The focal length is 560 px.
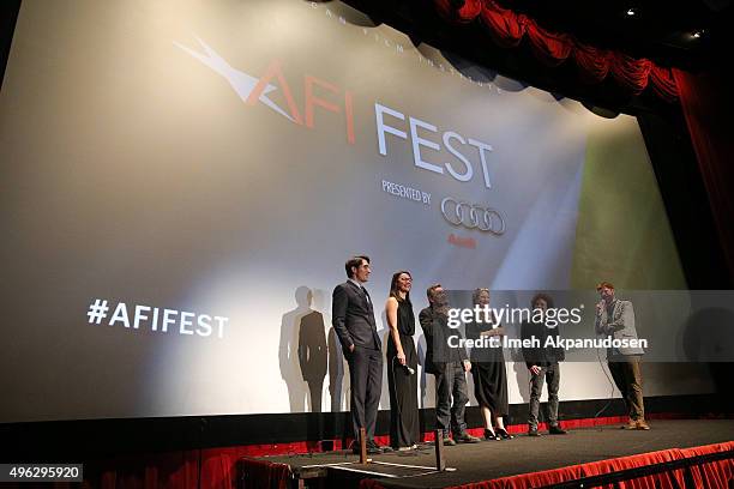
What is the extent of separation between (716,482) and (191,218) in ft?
12.2

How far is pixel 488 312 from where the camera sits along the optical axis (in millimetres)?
4676

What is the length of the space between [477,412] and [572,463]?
6.84 feet

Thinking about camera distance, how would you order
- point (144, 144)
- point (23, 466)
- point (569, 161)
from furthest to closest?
point (569, 161)
point (144, 144)
point (23, 466)

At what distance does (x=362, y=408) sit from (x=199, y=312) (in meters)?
1.23

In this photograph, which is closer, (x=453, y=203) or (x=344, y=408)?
(x=344, y=408)

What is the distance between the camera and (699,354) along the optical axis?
7090 millimetres

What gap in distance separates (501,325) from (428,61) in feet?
8.97

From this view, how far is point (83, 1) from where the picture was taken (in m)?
3.51

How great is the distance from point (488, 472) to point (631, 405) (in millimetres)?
2661

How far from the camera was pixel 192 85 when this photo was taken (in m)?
3.93

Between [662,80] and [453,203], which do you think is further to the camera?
[662,80]

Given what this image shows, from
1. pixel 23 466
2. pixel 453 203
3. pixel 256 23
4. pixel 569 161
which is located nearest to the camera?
pixel 23 466

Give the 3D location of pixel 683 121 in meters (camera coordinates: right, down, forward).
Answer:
(4.22, -1.64, 7.52)

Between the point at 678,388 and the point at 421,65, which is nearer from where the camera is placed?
the point at 421,65

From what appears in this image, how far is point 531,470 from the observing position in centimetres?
279

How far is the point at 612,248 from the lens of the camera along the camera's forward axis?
271 inches

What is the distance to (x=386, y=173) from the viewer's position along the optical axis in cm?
498

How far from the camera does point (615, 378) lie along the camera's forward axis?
5.00 m

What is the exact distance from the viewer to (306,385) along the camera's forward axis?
4.07 meters

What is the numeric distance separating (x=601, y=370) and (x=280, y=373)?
12.7ft

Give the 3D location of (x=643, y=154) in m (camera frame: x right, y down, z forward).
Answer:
(3.72, -1.22, 7.59)

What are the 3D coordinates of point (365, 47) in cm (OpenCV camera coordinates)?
(-2, -181, 517)
